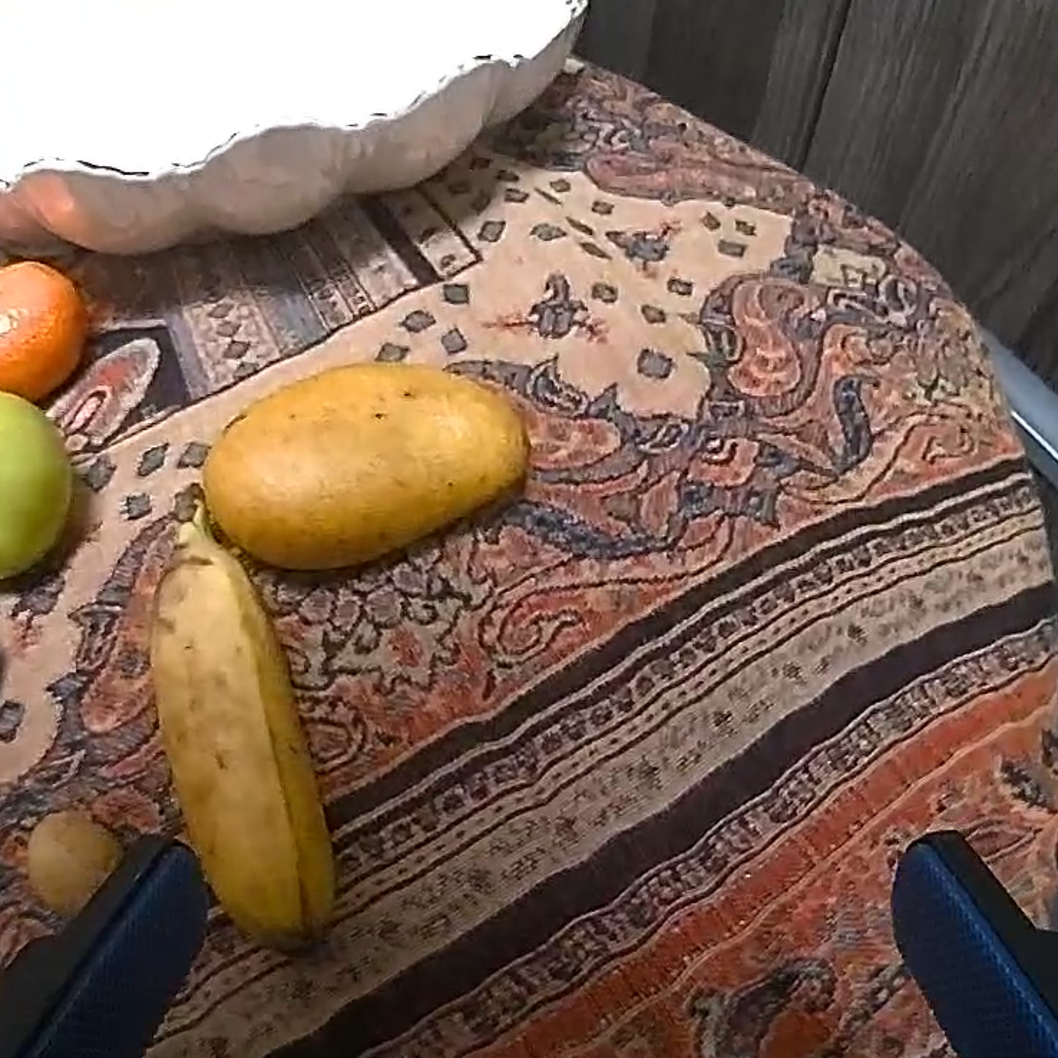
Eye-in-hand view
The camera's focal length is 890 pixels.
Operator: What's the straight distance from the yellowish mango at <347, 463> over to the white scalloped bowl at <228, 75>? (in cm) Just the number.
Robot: 27.3
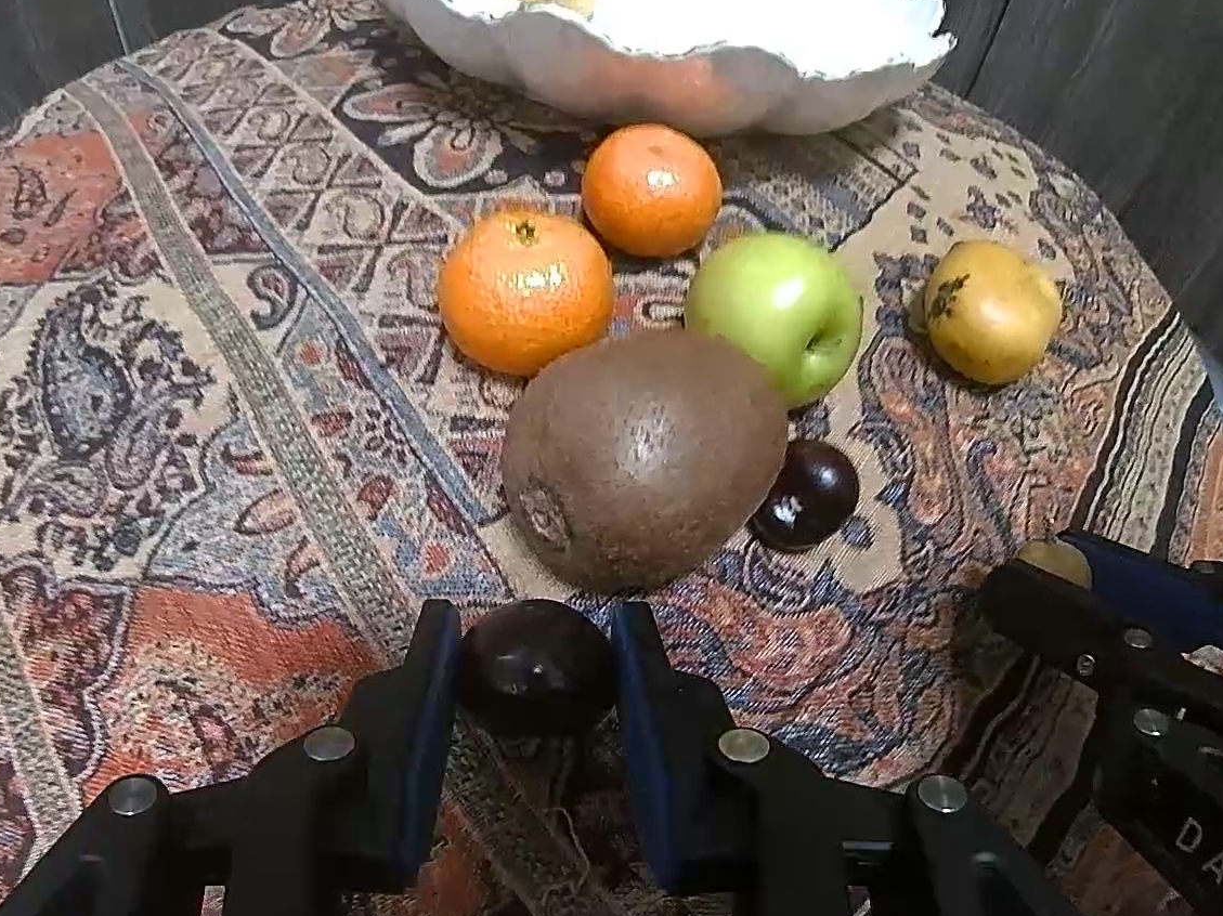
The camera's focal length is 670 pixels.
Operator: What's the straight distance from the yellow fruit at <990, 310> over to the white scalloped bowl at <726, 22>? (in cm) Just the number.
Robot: 24.6
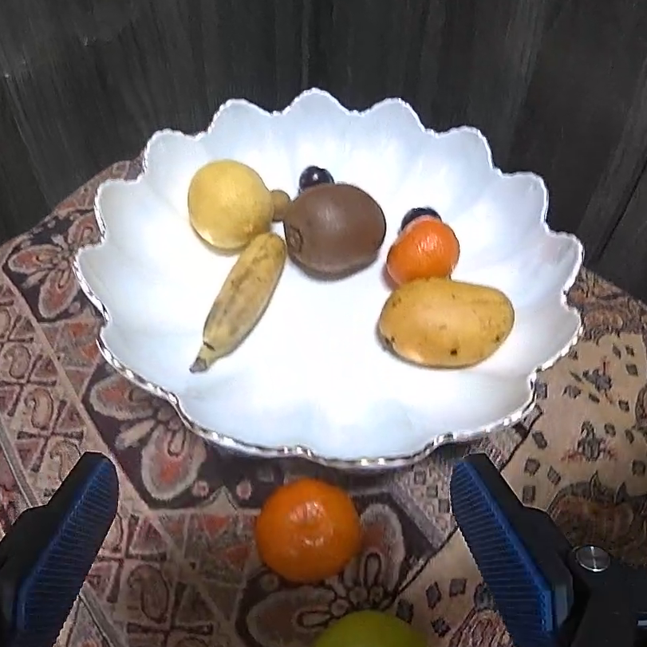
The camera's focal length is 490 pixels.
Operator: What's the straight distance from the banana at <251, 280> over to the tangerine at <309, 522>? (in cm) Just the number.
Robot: 13.7
